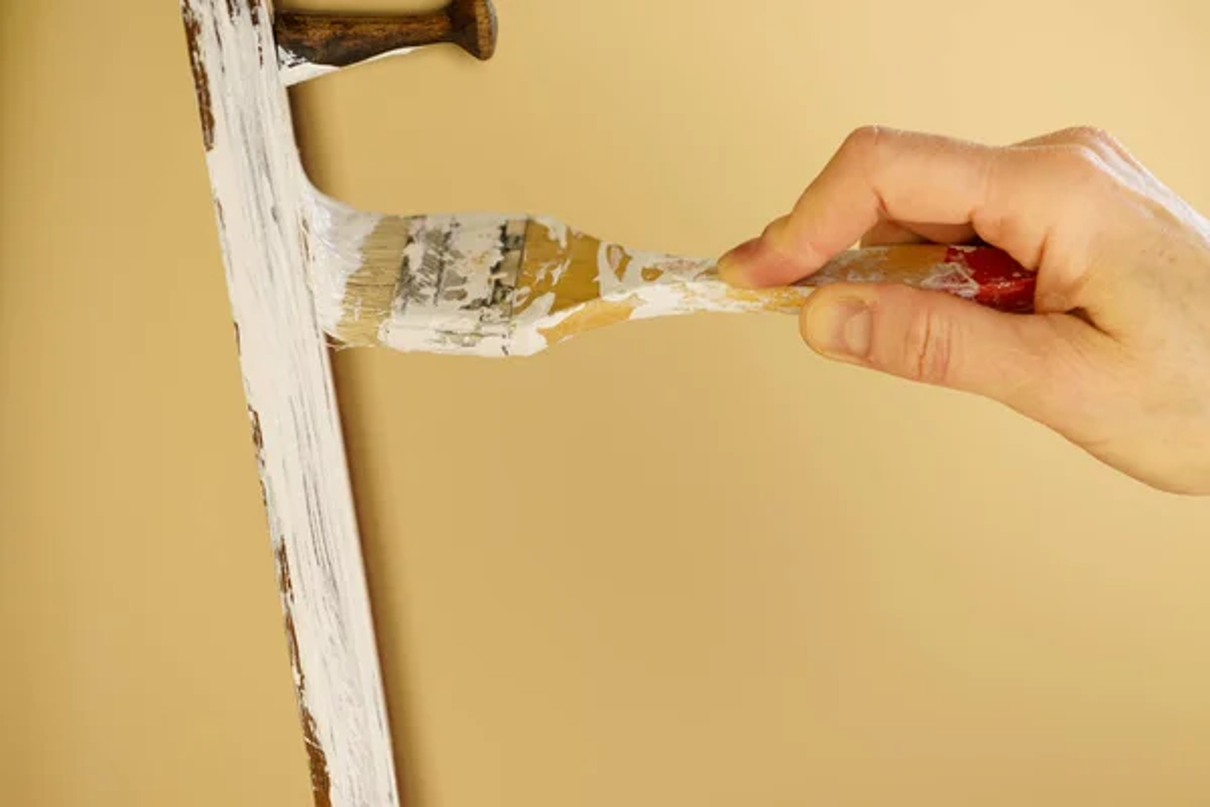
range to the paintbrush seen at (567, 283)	418 mm
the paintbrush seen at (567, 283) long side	190 mm
